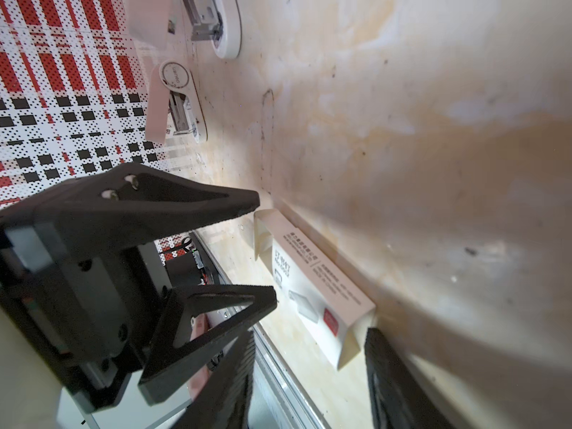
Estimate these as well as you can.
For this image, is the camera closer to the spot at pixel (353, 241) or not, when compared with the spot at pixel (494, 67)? no
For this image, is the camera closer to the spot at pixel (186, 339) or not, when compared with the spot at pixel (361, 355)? no
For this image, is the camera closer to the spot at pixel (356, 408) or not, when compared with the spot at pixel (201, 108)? yes
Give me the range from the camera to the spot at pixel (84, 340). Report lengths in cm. The spot at pixel (84, 340) appears at a camera distance of 11.2 centimetres.
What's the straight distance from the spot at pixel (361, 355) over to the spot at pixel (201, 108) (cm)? The segment joining the spot at pixel (361, 355) and the spot at pixel (201, 108) has a length of 22.9 centimetres.
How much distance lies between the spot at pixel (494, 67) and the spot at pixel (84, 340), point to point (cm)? The spot at pixel (494, 67) and the spot at pixel (84, 340) sit about 16.2 centimetres from each other.
